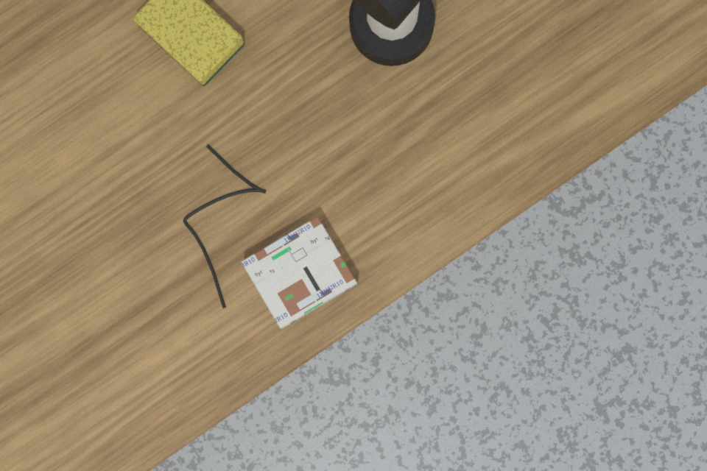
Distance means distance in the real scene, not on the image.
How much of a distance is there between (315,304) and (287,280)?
0.035m

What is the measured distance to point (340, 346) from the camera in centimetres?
176.6

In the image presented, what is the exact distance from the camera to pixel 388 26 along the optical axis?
91.4 cm

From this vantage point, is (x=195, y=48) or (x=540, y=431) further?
(x=540, y=431)

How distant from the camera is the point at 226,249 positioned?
1038mm

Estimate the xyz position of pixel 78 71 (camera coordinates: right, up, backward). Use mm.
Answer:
(-269, 160, -1056)

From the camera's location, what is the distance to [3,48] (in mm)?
1060

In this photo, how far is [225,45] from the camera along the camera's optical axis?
3.381 feet

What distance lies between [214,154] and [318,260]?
14.8 centimetres

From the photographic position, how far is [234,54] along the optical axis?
1051 millimetres

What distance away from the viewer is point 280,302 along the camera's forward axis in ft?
3.296

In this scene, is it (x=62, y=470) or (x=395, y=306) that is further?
(x=395, y=306)

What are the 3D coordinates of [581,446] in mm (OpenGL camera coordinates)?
(368, -341, -1745)

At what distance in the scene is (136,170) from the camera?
41.21 inches

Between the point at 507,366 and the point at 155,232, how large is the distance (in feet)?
2.852

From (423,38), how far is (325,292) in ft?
0.840

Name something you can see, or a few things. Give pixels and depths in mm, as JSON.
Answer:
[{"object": "sponge", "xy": [191, 35], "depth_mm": 1032}]

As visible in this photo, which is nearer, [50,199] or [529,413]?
[50,199]
